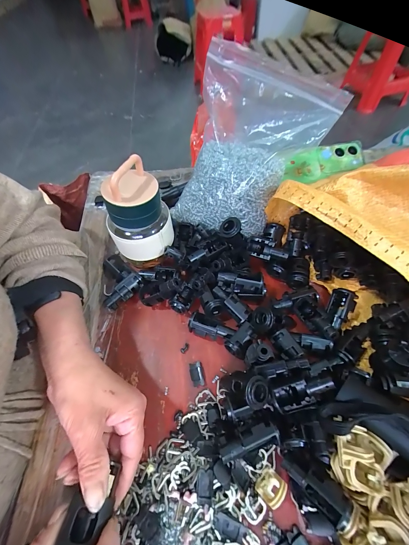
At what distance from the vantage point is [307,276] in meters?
0.287

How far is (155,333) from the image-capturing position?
0.288m

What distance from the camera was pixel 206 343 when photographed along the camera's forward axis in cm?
27.9

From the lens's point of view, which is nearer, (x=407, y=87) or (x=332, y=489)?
(x=332, y=489)

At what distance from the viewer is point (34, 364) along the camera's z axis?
0.241 m

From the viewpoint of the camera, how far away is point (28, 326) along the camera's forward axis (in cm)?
23.5

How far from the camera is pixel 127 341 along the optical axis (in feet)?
0.925

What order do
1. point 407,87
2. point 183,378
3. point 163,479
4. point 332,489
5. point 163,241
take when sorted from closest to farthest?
1. point 332,489
2. point 163,479
3. point 183,378
4. point 163,241
5. point 407,87

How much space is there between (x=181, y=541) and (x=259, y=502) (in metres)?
0.069

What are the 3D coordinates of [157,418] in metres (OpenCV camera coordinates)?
(-0.048, 0.148, 0.240)

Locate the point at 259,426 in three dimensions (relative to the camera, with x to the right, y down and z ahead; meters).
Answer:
(0.048, 0.135, 0.207)

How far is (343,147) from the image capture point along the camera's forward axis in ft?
1.146

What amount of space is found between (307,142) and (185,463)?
36.1 centimetres

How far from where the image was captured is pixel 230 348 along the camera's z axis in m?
0.254

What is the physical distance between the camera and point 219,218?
30.6 cm

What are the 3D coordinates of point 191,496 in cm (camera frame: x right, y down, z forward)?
(-1.1, 18.5, 19.7)

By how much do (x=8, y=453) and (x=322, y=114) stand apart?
0.453 m

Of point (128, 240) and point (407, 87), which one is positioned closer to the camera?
point (128, 240)

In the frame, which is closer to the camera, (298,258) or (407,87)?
(298,258)

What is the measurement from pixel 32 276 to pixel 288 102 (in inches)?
13.37

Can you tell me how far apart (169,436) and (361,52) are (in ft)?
7.321

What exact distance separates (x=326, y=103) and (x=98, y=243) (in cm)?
33.9

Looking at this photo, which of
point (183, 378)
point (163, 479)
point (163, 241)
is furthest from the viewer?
point (163, 241)
